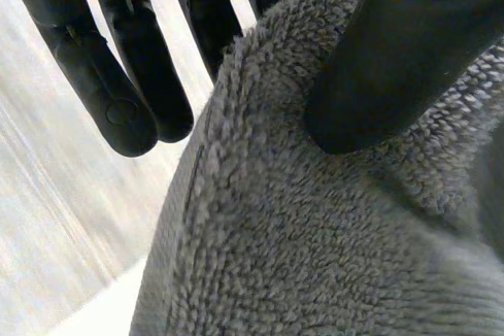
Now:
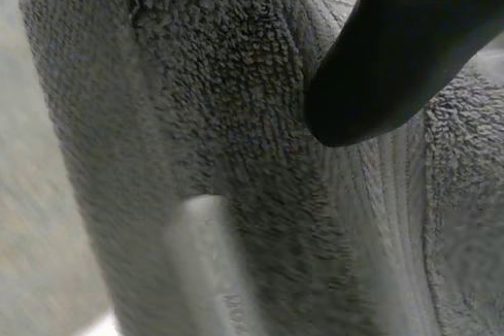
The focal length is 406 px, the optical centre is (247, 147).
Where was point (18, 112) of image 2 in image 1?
out of view
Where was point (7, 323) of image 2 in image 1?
out of view
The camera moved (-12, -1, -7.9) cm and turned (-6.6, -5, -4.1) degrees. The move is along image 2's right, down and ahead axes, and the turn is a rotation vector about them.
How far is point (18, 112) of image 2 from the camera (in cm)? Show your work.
Match in image 1: out of view, so can't triangulate
Depth by eye ≈ 58.1 cm
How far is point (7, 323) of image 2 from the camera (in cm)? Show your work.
Match in image 1: out of view, so can't triangulate
Depth by eye ≈ 57.0 cm
